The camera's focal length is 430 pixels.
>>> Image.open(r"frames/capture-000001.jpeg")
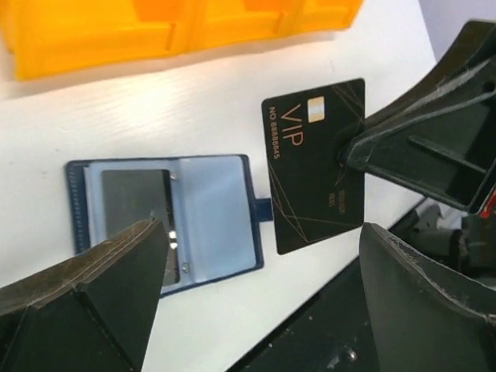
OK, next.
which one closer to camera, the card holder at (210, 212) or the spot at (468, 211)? the spot at (468, 211)
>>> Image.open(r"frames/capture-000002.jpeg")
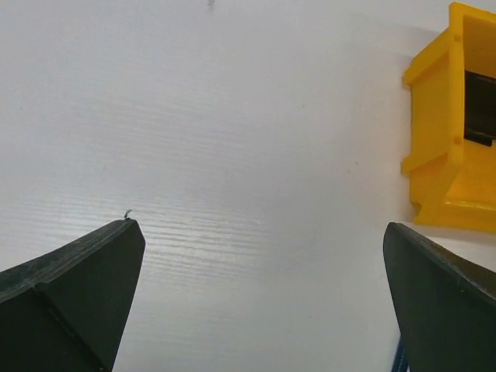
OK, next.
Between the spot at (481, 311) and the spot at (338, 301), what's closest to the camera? the spot at (481, 311)
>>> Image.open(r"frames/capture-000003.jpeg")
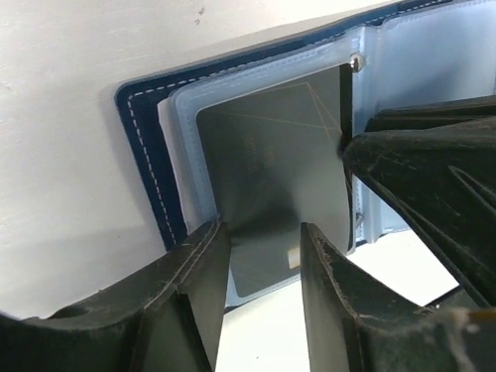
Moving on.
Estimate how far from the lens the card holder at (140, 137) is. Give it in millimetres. roughly 130 millimetres
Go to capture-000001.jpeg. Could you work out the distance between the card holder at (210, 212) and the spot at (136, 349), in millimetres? roughly 225 millimetres
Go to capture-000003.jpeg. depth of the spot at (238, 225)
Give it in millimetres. roughly 156 millimetres
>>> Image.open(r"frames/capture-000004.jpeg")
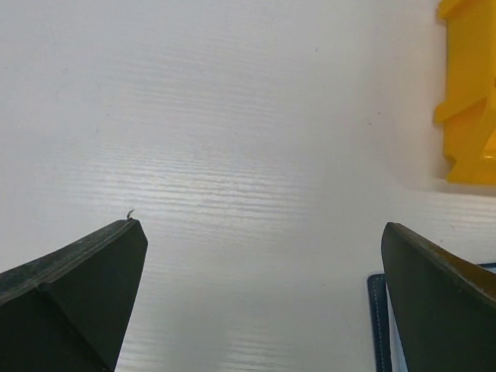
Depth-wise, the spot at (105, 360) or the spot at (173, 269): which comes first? the spot at (105, 360)
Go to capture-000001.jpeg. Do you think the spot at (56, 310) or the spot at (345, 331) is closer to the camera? the spot at (56, 310)
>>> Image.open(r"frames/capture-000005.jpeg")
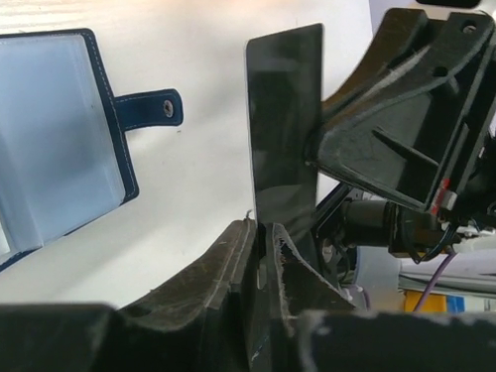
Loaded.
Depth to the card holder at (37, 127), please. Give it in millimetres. roughly 214 millimetres
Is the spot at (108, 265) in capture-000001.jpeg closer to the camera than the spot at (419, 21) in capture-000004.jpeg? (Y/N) Y
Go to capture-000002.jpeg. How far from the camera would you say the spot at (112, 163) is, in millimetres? roughly 334 millimetres
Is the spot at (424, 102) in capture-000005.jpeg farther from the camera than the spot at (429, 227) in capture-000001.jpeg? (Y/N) N
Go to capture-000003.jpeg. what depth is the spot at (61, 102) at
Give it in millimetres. roughly 117 millimetres
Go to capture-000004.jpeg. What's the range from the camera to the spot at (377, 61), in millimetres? roughly 331 millimetres
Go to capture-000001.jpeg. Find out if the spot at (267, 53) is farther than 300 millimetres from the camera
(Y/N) Y
